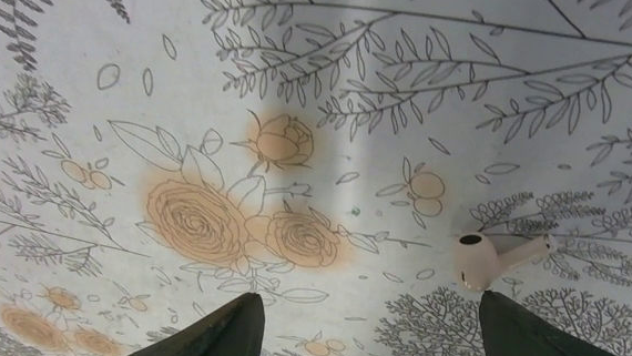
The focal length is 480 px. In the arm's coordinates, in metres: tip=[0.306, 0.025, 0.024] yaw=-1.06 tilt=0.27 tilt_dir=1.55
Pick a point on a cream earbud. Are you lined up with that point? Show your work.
Cream earbud: pixel (481, 265)
Where the gripper would land: (386, 254)
Gap right in the picture ≈ 0.031 m
Gap up in the picture ≈ 0.009 m, ignoring height (the point only appears below the landing spot because of the viewpoint)
Picture right, in the arm's axes = (cos(yaw), sin(yaw)) = (cos(-1.06), sin(-1.06)) = (0.489, -0.872)
Picture up, in the arm's axes = (-sin(yaw), cos(yaw)) = (0.872, 0.489)
Move = gap right × picture right + gap up × picture up = 0.031 × (0.489, -0.872) + 0.009 × (0.872, 0.489) = (0.023, -0.023) m
Goal = tip + move = (0.306, 0.025) + (0.023, -0.023) = (0.329, 0.002) m
Distance to move = √(0.023² + (-0.023)²) = 0.033 m
Lined up (within 0.02 m)? 0.033 ≥ 0.02, so no
